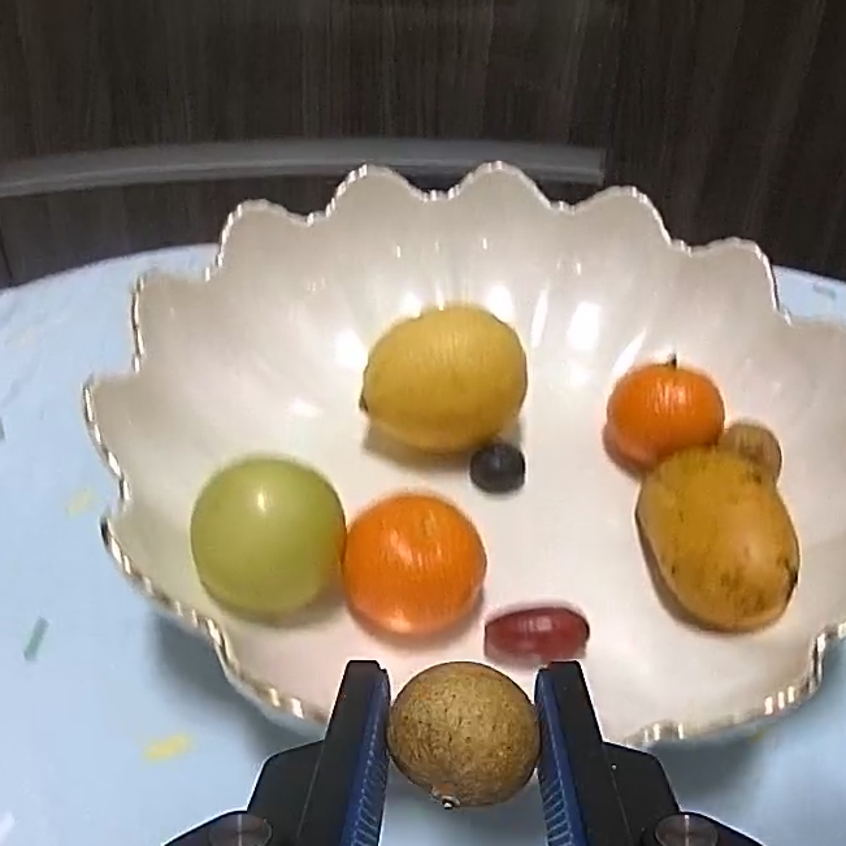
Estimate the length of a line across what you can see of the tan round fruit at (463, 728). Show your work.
Physical span: about 2.1 cm
Endpoints: (463, 660), (463, 806)
Span in the image = 806 - 660 = 146 px
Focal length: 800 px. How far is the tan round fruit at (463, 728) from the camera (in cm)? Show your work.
Distance from the camera = focal length * physical span / span in the image = 800 * 2.1 / 146 = 11.5 cm
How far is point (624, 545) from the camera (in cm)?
29.0
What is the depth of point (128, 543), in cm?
20.2
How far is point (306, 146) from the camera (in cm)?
64.9
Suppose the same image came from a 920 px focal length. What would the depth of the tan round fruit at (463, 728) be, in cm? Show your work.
Distance from the camera = focal length * physical span / span in the image = 920 * 2.1 / 146 = 13.2 cm
